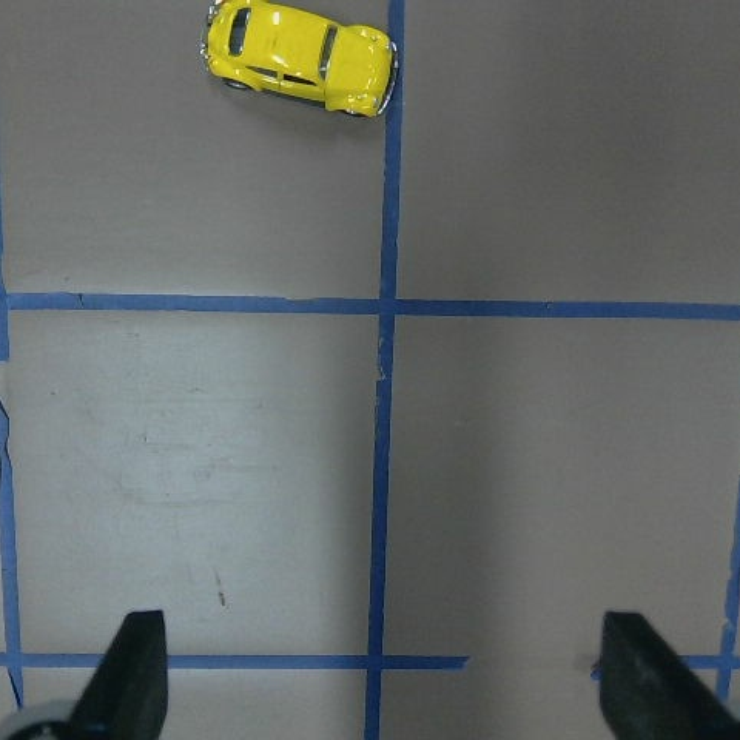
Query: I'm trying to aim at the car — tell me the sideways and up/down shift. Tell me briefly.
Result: 4 centimetres left and 21 centimetres up, roughly.
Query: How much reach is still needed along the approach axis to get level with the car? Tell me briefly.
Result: About 26 centimetres, forward only.
